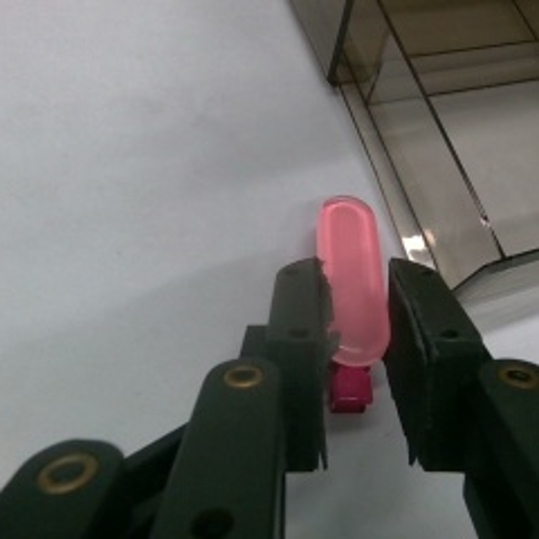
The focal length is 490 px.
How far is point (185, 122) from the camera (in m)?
0.139
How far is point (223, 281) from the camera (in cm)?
12.2
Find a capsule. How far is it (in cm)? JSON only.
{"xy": [353, 275], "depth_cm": 9.5}
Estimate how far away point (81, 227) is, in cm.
12.2
